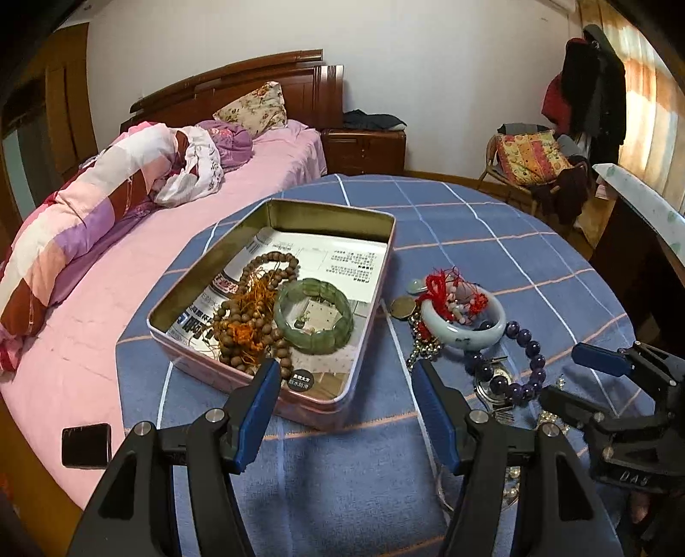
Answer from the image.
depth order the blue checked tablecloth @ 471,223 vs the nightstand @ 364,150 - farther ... nightstand
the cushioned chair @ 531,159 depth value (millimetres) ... 998
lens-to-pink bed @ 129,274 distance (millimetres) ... 479
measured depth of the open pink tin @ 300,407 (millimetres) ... 130
